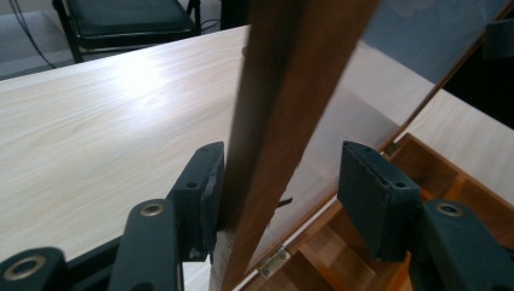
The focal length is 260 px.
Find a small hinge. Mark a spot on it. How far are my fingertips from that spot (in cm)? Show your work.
Where the fingertips would meet: pixel (279, 163), depth ≈ 11.4 cm
Small hinge: pixel (275, 262), depth ≈ 17.2 cm
Forward = object depth - fingertip depth = 17.2 - 11.4 = 5.8 cm
Right of the fingertips ≈ 0.3 cm
Down from the fingertips ≈ 6.9 cm
Distance = sqrt(forward^2 + right^2 + down^2) = sqrt(5.8^2 + 0.3^2 + 6.9^2) = 9.0 cm
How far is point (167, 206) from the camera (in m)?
0.068
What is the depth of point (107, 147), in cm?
26.7
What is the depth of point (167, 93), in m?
0.336
